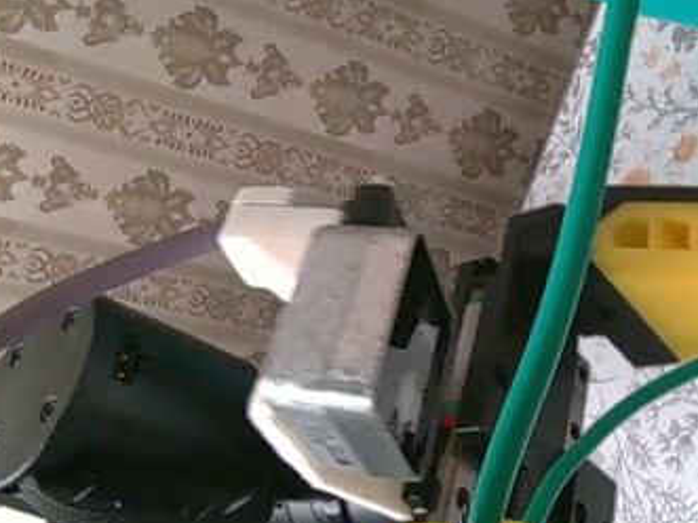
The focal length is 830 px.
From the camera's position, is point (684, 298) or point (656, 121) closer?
point (684, 298)

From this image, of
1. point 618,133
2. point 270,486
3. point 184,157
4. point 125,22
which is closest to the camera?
point 270,486

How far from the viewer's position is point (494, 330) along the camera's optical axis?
21.5 cm

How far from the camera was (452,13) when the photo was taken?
0.726 metres

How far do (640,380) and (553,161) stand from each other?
231 mm

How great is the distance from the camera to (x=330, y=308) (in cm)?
16.0

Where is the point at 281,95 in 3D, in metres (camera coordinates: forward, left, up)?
(0.718, 0.056, 0.142)

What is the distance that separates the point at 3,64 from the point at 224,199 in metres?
0.198

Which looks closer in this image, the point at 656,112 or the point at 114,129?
the point at 656,112

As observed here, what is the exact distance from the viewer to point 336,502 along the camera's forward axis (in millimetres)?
234

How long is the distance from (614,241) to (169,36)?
1.790 feet

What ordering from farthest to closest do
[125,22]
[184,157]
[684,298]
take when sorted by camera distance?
[184,157] → [125,22] → [684,298]

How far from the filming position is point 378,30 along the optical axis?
71.7 centimetres

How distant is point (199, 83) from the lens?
699 mm

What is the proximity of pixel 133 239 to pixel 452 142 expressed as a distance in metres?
0.296

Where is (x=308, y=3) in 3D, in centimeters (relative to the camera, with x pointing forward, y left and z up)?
(69.7, 3.2, 21.7)

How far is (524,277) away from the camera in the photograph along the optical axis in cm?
22.2

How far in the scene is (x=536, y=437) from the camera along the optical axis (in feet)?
0.682

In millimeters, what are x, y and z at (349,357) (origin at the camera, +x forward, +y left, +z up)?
(153, 0, -18)

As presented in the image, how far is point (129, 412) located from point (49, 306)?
0.117 ft

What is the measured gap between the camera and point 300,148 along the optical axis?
0.736 meters

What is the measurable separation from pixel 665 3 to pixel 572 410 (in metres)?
0.265

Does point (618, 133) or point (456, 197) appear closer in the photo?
point (618, 133)
